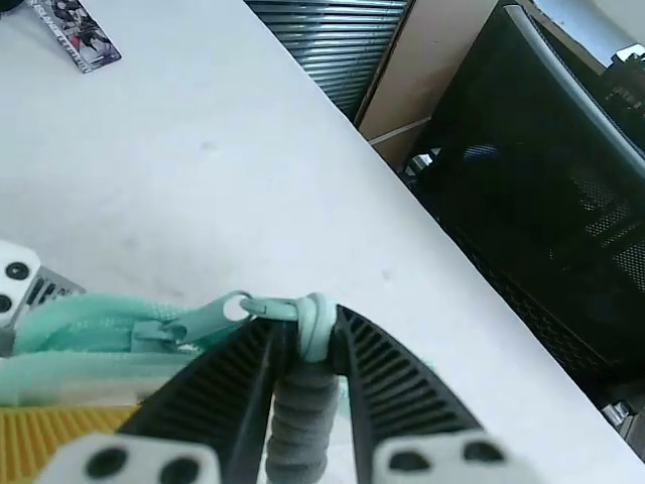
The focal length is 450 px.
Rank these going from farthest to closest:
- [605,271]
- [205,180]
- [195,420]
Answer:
[605,271], [205,180], [195,420]

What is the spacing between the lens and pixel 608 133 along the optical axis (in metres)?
0.487

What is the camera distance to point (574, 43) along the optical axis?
135.6 cm

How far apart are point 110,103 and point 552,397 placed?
1.691ft

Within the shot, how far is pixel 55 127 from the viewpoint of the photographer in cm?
38.4

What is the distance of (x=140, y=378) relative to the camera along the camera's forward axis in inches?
5.35

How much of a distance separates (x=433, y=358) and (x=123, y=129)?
13.87 inches

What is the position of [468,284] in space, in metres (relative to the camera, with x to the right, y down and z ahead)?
(0.145, 0.046, 0.497)

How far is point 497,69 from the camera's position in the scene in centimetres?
56.7

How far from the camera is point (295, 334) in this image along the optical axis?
0.128 metres

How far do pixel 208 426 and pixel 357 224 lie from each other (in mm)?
395

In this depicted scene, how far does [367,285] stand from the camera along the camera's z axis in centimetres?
43.5

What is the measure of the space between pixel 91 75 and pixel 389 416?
0.461 metres

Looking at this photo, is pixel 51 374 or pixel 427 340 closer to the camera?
pixel 51 374

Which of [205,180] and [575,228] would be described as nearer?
[205,180]

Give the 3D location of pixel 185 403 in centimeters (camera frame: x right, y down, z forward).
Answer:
(-3.0, 3.2, 9.1)

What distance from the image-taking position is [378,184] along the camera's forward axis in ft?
1.724

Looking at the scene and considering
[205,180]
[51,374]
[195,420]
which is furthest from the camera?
[205,180]

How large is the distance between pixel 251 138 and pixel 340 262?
0.164 meters

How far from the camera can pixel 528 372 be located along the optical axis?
46.5 cm

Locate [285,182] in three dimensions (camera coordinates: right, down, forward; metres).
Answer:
(-0.050, -0.062, 0.463)

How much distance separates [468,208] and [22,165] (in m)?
0.553

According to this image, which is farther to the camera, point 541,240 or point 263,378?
point 541,240
